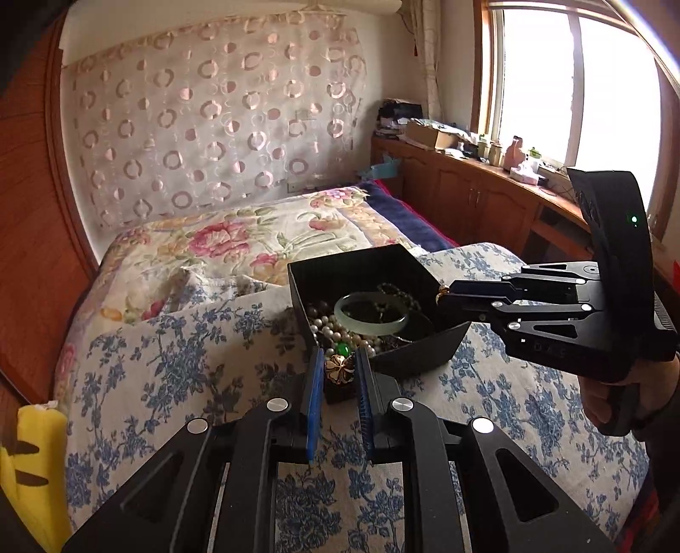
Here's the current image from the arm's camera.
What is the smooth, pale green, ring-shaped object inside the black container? It is a bangle.
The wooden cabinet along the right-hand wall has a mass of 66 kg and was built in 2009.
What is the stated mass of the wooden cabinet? 66 kg
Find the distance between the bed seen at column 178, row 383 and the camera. around 20.4 cm
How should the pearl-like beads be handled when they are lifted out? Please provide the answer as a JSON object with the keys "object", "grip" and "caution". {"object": "pearl-like beads", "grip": "gentle pinch with low force", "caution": "lift slowly and free any tangles before pulling"}
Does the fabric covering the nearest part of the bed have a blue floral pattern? Yes, the fabric nearest to the camera bears a blue floral pattern on a pale background.
